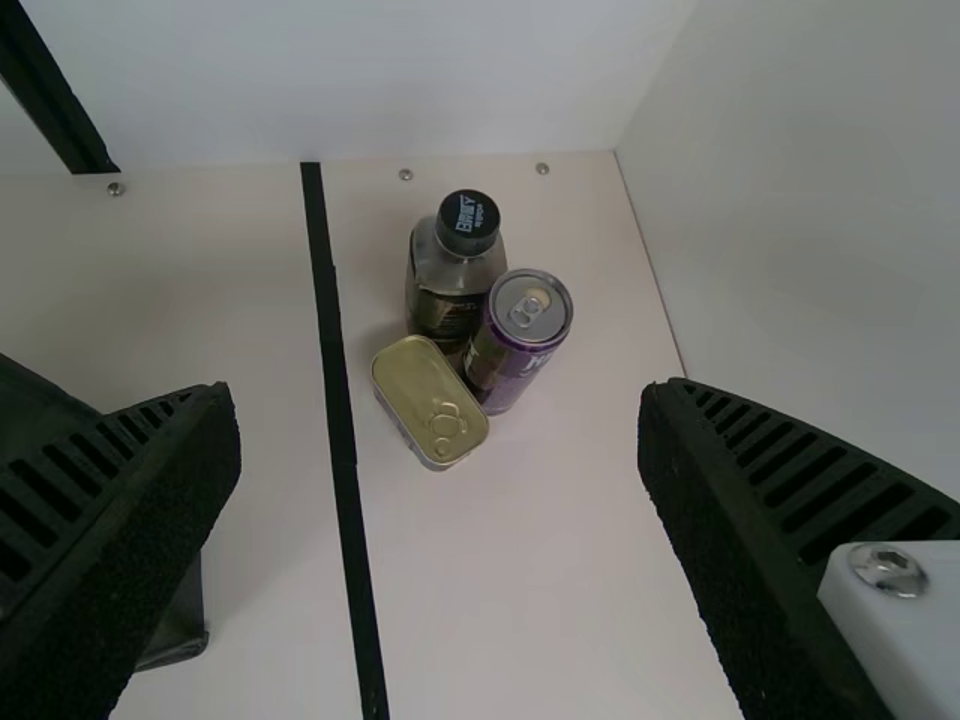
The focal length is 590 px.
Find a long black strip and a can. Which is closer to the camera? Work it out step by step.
Long black strip: at (371, 678), depth ≈ 40.9 cm
Can: at (528, 308), depth ≈ 36.8 cm
Comparison: 36.8 < 40.9
Closer: can
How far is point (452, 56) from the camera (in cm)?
47.8
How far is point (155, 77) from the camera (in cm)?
44.1
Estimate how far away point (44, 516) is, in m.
0.071
